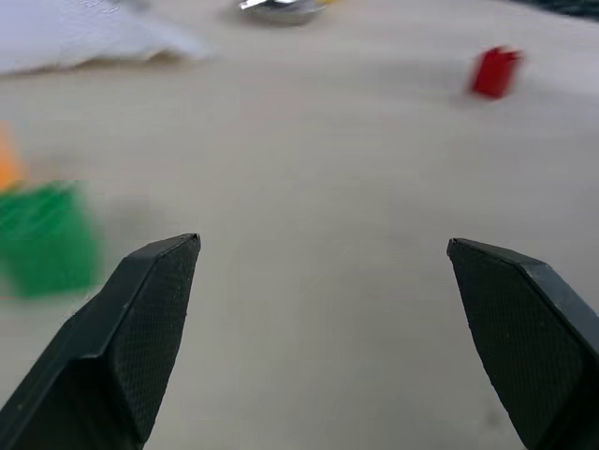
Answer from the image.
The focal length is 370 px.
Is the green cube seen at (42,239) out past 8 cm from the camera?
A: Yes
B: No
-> A
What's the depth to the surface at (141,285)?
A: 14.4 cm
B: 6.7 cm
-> B
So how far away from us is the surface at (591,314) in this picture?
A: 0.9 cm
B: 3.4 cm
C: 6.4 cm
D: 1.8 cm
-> C
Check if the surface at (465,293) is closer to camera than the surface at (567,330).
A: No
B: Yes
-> A
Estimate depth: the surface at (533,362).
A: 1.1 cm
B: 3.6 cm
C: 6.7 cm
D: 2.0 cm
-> C
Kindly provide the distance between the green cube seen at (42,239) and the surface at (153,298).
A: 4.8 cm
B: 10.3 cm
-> B
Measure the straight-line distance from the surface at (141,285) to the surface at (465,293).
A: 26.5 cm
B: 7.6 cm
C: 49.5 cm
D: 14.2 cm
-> B
